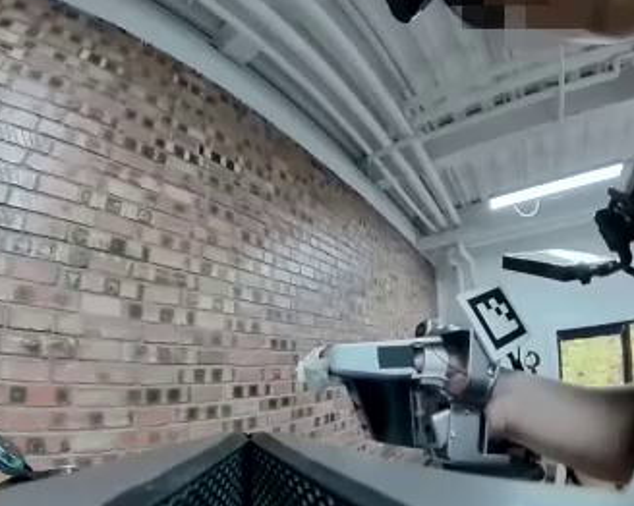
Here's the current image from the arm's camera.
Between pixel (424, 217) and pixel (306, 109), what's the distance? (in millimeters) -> 1494 millimeters
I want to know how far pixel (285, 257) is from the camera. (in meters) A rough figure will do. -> 1.31 meters
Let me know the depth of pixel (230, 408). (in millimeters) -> 871 millimeters
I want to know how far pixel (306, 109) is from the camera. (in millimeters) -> 2043 millimeters
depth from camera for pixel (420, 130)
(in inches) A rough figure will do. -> 91 inches
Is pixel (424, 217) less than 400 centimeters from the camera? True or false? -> true
